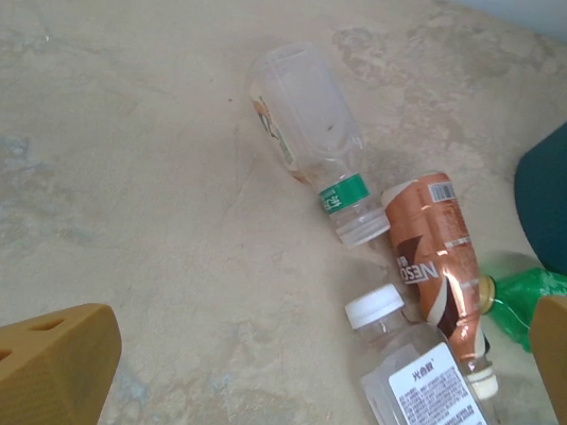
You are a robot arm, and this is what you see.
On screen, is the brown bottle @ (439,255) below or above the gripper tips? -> Above
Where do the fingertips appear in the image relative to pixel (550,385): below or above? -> Above
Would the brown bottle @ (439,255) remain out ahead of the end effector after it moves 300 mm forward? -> Nope
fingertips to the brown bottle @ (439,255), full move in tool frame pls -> Right 86 mm; down 116 mm; forward 172 mm
